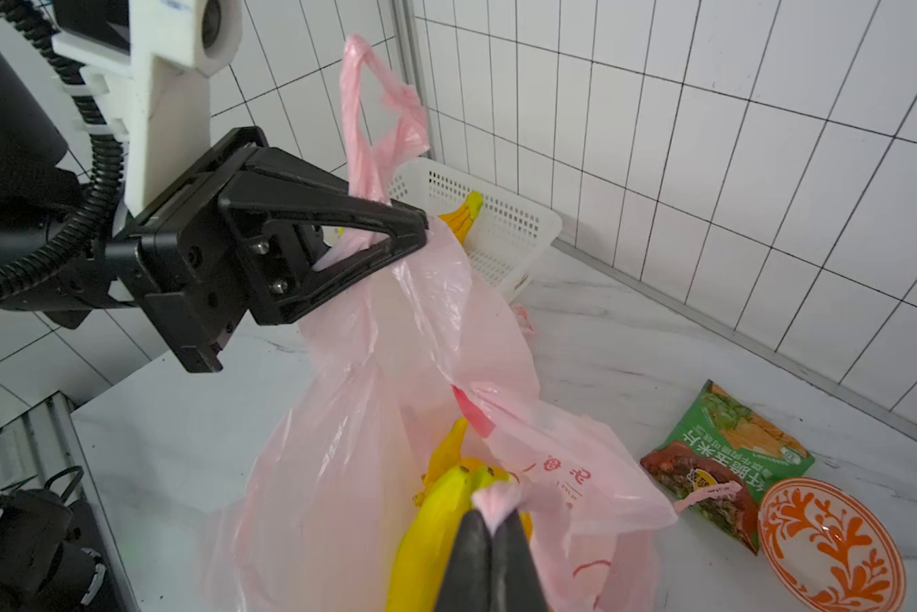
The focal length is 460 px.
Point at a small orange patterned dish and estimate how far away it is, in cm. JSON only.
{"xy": [831, 553], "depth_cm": 44.7}
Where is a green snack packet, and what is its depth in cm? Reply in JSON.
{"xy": [728, 460], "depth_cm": 50.1}
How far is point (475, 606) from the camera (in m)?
0.07
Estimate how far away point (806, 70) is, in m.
0.47
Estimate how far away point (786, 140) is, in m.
0.51
